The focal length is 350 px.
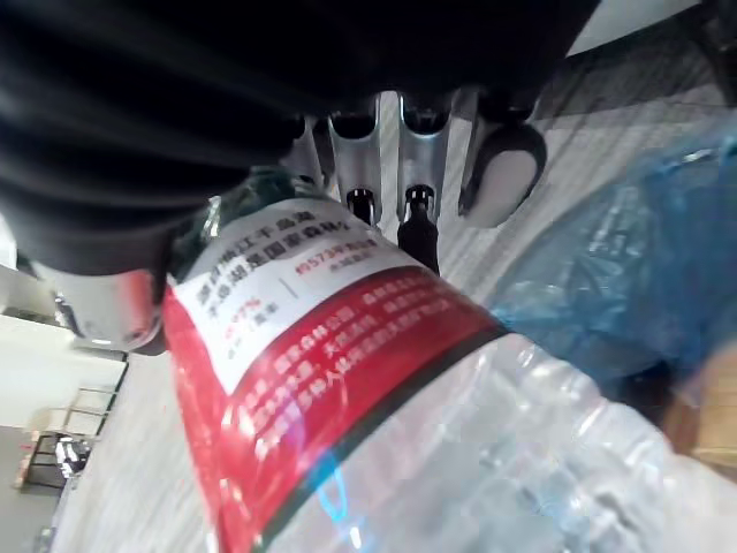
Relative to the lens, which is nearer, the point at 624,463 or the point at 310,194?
the point at 624,463

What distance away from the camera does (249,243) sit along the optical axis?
0.245 ft

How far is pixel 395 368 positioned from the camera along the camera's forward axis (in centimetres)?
5.7

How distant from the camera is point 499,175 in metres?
0.09

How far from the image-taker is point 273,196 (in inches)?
3.22

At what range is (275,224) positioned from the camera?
78 millimetres

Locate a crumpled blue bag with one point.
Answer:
(622, 265)

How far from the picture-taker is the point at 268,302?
0.07 m

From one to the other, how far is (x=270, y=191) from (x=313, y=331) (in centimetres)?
3.9

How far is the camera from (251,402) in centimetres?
6.2

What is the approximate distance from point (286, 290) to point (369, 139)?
0.09 m

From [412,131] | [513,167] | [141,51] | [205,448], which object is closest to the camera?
[141,51]

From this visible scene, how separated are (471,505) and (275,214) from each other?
67 millimetres

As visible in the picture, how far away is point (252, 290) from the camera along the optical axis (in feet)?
0.23

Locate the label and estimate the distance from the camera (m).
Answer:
(312, 380), 0.059 m

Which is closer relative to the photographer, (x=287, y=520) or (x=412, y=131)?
(x=287, y=520)

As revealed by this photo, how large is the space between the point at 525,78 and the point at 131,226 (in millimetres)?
77

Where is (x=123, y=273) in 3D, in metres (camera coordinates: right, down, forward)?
(-0.048, -0.003, 0.071)

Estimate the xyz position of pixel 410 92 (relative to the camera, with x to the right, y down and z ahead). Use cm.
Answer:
(0.9, -3.5, 6.3)
